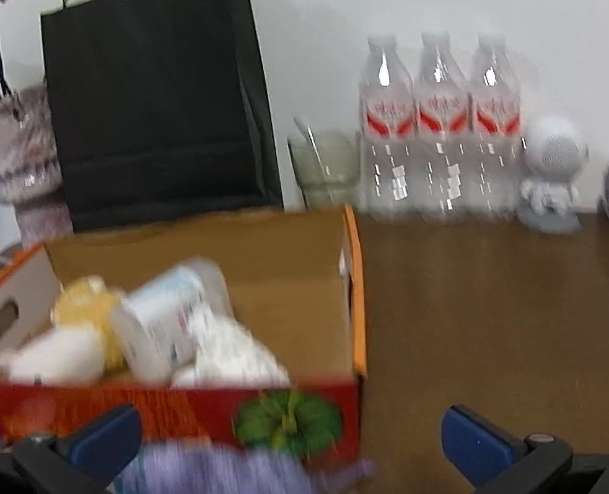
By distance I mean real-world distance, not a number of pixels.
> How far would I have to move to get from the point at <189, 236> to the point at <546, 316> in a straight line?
32.6 cm.
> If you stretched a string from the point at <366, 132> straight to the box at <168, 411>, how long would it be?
38.4 cm.
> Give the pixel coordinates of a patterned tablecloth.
Not in view.
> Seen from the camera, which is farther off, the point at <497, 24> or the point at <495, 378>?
The point at <497, 24>.
